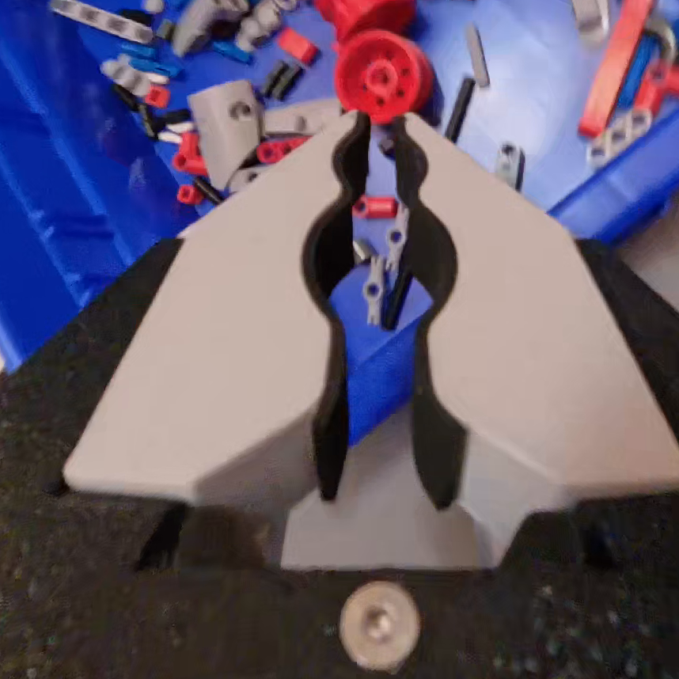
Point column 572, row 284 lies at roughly 8.7 cm from the camera.
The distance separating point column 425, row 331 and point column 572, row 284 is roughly 2.3 cm.
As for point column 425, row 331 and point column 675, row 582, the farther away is point column 425, row 331.
